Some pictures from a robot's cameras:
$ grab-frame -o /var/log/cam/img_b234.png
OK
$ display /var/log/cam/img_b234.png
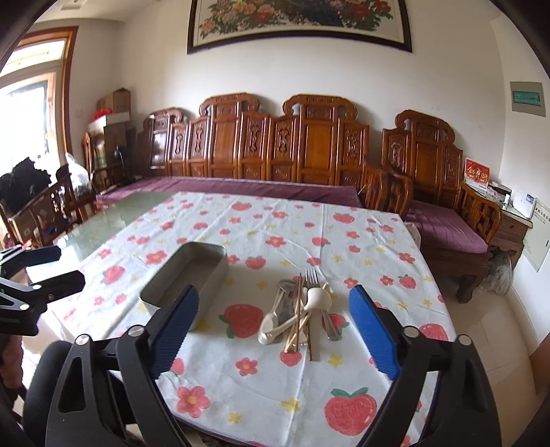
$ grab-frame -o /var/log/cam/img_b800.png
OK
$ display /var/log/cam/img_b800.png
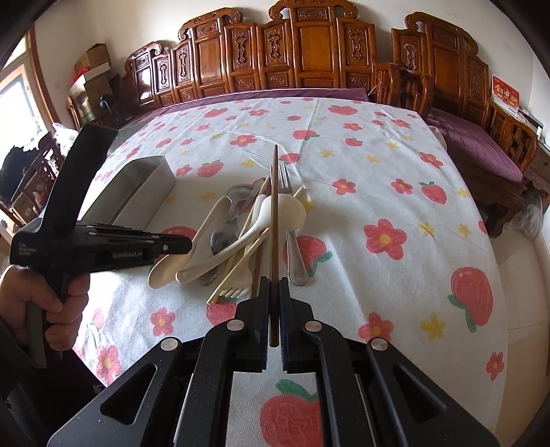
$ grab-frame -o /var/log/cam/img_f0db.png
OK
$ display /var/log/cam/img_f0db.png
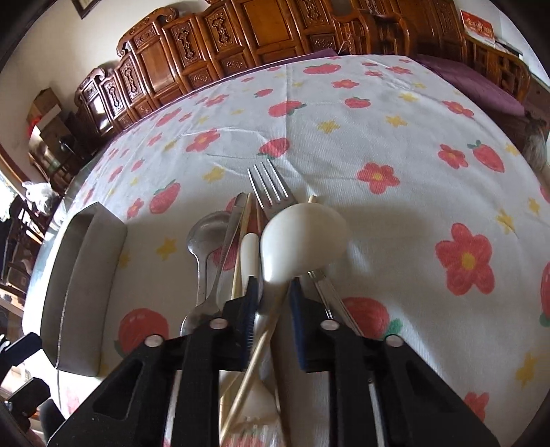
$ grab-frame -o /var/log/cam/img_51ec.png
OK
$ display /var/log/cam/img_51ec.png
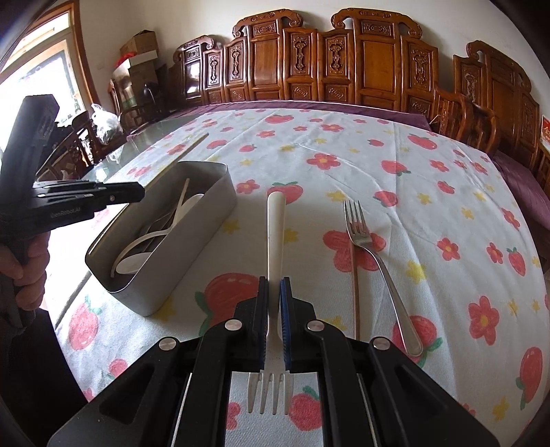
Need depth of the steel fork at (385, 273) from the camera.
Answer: 18.5 cm
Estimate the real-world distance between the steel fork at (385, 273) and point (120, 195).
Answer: 26.5 cm
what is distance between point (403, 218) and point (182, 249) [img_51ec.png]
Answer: 26.2 cm
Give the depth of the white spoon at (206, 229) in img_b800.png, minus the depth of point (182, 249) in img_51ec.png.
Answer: 4.1 cm
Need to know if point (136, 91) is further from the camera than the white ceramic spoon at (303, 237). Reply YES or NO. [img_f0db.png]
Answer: YES
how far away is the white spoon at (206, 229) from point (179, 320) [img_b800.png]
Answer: 11.2 cm
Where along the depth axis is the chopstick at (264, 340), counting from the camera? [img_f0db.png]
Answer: 11.2 cm
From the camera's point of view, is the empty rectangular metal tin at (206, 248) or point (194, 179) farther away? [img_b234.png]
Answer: point (194, 179)
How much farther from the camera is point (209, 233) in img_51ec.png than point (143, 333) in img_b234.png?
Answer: 17.9 cm
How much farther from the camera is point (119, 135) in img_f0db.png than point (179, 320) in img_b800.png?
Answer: 93.9 cm
